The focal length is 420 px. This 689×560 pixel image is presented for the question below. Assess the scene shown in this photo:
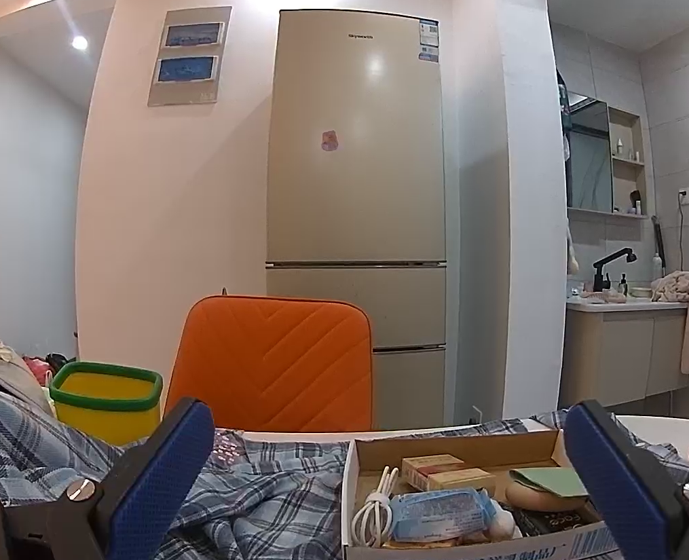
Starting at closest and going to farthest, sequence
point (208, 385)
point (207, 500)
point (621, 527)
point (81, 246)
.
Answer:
1. point (621, 527)
2. point (207, 500)
3. point (208, 385)
4. point (81, 246)

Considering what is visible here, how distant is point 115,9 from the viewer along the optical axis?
1.518m

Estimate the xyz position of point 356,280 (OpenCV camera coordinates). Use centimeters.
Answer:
(3.2, 0.0, 117.1)

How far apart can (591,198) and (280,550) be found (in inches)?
80.39

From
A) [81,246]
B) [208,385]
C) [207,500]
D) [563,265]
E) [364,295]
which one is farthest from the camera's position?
[81,246]

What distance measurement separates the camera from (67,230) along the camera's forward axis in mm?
2868

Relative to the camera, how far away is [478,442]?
1.359ft

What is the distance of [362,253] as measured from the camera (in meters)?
1.171

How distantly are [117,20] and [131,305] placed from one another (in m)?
1.384

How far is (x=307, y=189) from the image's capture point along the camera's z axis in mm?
1151

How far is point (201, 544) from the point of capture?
0.879 feet

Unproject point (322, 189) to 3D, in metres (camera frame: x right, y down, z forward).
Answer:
(-0.063, -0.255, 1.154)

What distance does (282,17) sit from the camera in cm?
111.8

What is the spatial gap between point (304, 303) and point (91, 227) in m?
1.401

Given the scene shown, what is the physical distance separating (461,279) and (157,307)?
127.8 centimetres

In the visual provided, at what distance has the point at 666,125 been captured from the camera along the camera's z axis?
1.667 meters

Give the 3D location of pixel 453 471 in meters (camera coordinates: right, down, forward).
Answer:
(0.098, 0.178, 0.349)

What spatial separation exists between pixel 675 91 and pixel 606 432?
8.206 ft

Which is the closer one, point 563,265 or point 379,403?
point 379,403

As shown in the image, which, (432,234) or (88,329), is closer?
(432,234)

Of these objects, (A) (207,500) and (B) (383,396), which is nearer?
(A) (207,500)

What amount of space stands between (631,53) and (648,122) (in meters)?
0.463

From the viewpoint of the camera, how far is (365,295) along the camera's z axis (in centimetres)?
117.5
